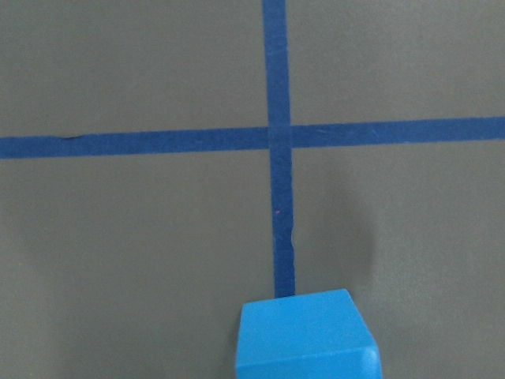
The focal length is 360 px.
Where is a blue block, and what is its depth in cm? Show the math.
Location: (304, 338)
Opposite edges: (238, 334), (371, 334)
Size in pixels = 371 - 238 = 133 px
True size ≈ 5.0 cm
Depth = focal length × true size / size in pixels = 360 × 5.0 / 133 = 13.5 cm
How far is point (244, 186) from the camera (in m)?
0.167
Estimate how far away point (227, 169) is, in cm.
16.7
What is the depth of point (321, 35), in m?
0.157
